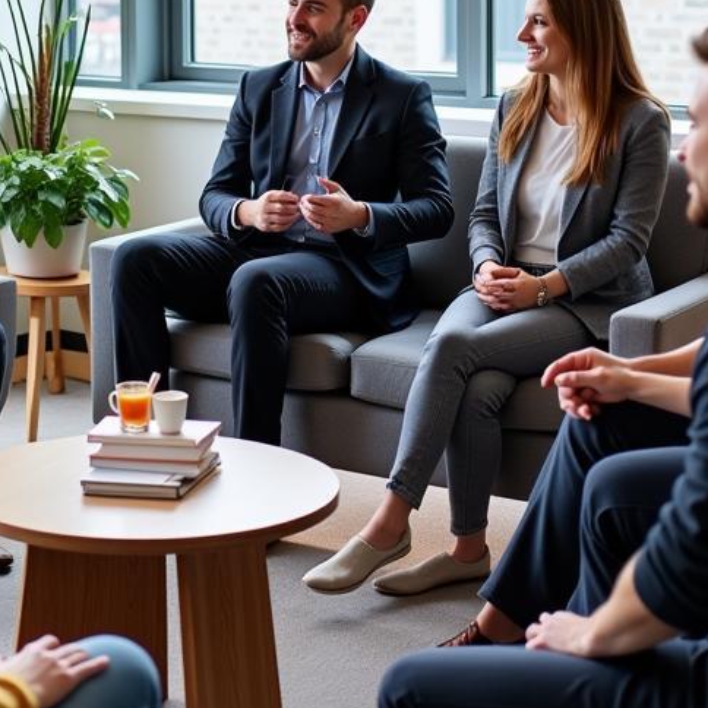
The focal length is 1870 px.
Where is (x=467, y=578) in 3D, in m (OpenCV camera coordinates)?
(0.23, 0.47, 4.00)

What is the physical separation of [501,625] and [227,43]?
3125 mm

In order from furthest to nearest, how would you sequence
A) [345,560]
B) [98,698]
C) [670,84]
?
[670,84] → [345,560] → [98,698]

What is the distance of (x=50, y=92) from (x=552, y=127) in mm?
1894

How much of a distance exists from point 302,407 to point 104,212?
1.28 m

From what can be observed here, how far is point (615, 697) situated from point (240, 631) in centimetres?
105

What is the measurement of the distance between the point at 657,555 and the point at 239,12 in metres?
4.17

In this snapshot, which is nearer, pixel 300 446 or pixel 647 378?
pixel 647 378

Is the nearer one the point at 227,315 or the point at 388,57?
the point at 227,315

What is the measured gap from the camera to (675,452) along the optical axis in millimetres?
2752

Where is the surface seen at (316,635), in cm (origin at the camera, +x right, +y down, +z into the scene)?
(-7, 55, 371)

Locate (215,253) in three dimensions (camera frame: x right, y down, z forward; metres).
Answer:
(-0.33, -0.24, 4.44)

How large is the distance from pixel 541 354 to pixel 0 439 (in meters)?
1.81

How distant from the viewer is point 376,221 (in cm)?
430

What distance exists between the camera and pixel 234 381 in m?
4.16

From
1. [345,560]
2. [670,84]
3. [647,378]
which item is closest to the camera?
[647,378]

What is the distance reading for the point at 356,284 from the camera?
170 inches

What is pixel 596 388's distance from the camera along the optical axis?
290cm

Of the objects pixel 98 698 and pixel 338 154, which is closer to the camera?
pixel 98 698

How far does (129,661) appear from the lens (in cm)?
207

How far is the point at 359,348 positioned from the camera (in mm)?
4161

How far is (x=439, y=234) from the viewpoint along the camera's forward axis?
4.39 metres

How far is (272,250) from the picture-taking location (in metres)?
4.47
